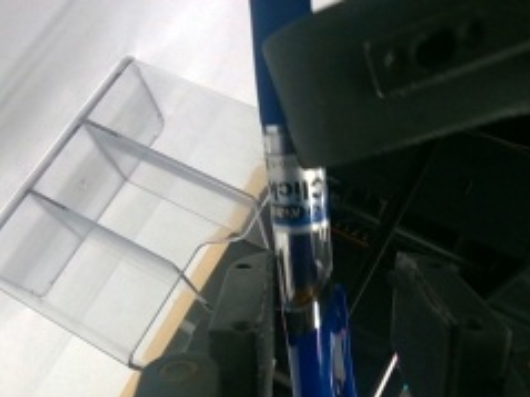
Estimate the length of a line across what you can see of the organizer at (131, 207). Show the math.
Real span ≈ 12.4 cm
Edge pixels: (61, 324), (232, 100)
Apparent span = √((232 − 61)² + (324 − 100)²) = 282 px
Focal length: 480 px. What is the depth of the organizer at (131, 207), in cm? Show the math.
Depth = focal length × real span ÷ apparent span = 480 × 12.4 ÷ 282 = 21.1 cm
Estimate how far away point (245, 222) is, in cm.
20.2
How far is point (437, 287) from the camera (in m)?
0.088
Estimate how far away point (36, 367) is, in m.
0.285
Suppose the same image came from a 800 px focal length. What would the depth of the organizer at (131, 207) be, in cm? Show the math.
Depth = focal length × real span ÷ apparent span = 800 × 12.4 ÷ 282 = 35.2 cm
